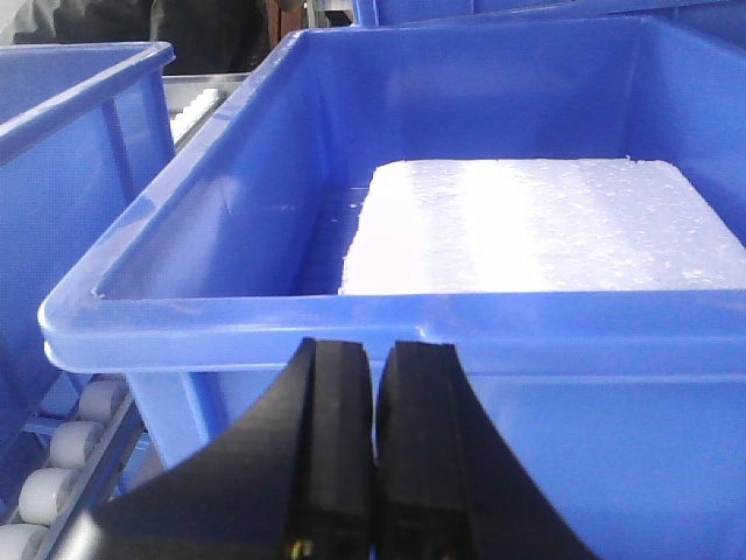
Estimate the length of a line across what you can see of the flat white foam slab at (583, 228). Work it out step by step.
True size ≈ 24.3 cm
Edge pixels: (358, 228), (727, 228)
Size in pixels = 727 − 358 = 369 px
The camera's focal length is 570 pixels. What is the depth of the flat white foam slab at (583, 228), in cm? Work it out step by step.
Distance from the camera = focal length × true size ÷ size in pixels = 570 × 24.3 ÷ 369 = 37.5 cm
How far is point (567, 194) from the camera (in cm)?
43.6
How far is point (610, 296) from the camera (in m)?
0.167
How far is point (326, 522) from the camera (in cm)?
7.4
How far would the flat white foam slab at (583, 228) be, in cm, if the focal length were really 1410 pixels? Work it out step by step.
Distance from the camera = focal length × true size ÷ size in pixels = 1410 × 24.3 ÷ 369 = 92.9 cm
